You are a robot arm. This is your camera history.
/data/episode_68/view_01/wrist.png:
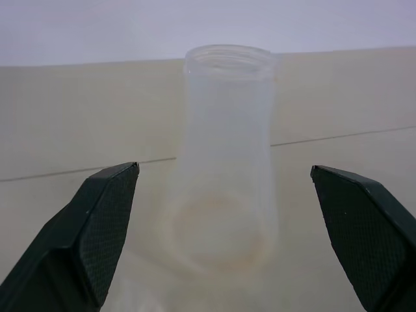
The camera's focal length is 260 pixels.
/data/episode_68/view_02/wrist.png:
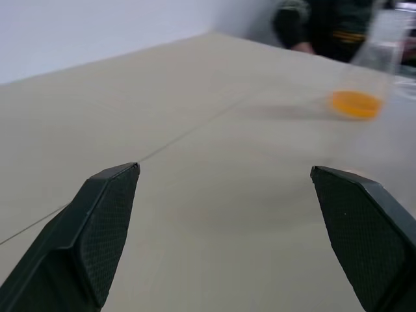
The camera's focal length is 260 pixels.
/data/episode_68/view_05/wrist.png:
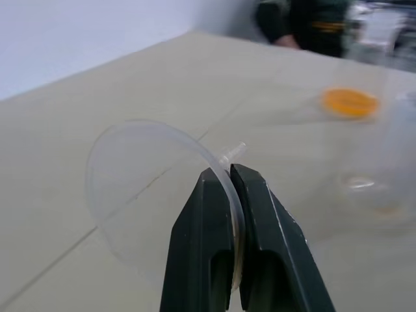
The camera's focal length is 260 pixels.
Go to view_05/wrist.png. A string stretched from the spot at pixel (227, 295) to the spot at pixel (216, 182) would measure 3.0 centimetres.
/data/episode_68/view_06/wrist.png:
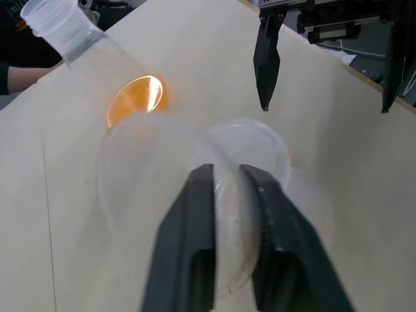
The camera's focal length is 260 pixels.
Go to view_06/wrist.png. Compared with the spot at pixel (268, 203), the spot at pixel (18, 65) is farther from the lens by 82.2 centimetres.
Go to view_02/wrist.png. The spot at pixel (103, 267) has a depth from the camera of 6.8 centimetres.
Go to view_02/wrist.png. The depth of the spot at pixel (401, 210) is 6.5 centimetres.
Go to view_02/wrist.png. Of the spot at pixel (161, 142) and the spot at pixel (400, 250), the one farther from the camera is the spot at pixel (161, 142).
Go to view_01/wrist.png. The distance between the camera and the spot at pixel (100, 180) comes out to 7.2 centimetres.
